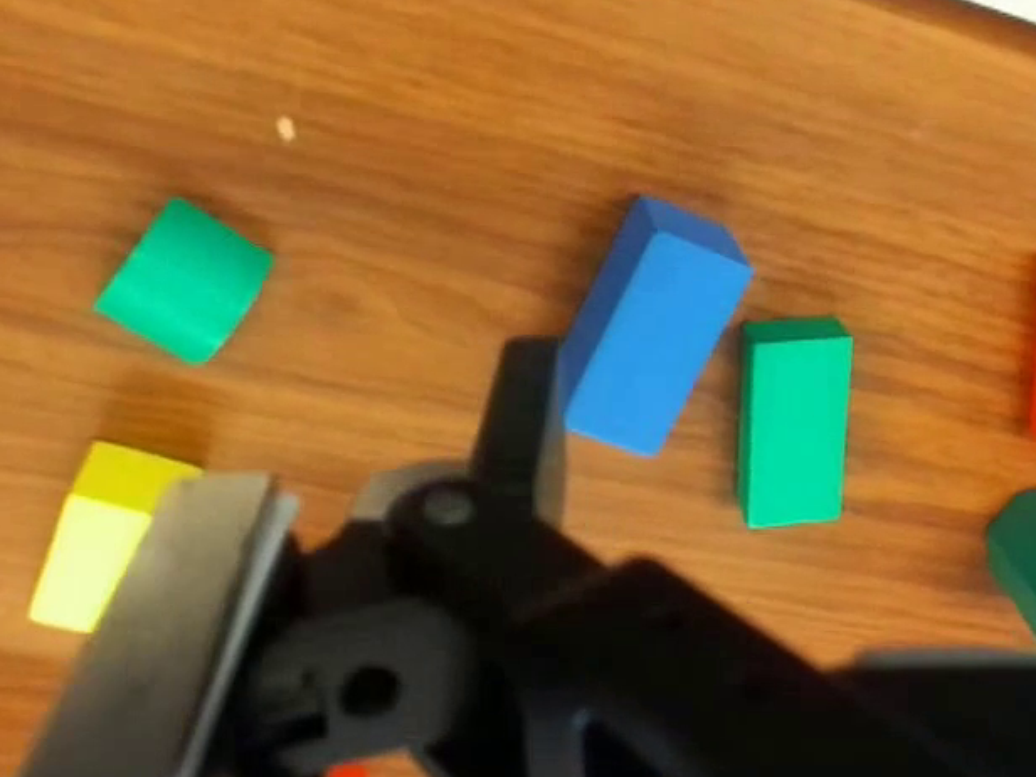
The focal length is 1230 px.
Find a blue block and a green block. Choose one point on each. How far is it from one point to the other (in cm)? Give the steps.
Blue block: at (673, 276), depth ≈ 31.5 cm
Green block: at (794, 419), depth ≈ 35.5 cm
Gap in the image plane ≈ 5.4 cm
Depth gap = 35.5 - 31.5 = 4.0 cm
Straight-line distance = √(gap in the image plane² + depth gap²) = √(5.4² + 4.0²) = 6.7 cm
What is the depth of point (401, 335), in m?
0.34
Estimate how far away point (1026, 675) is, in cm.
9.5
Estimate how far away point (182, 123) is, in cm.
31.1
